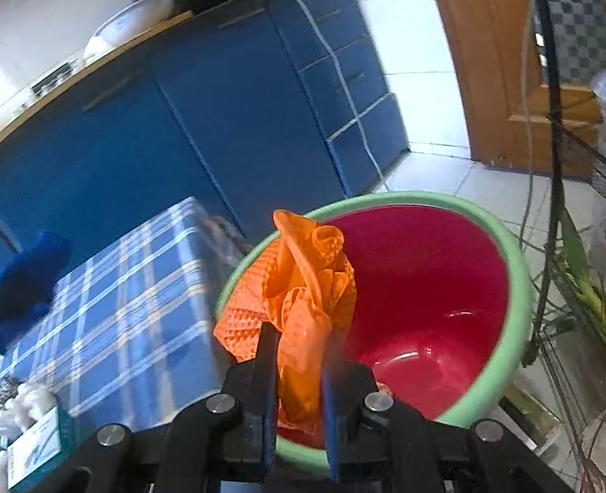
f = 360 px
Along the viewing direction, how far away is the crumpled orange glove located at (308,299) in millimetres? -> 118 mm
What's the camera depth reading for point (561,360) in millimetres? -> 523 mm
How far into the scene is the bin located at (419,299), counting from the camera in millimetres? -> 399 mm
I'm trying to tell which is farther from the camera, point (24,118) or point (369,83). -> Point (369,83)
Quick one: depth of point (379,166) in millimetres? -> 1286 mm
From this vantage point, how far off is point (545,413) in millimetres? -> 324 mm
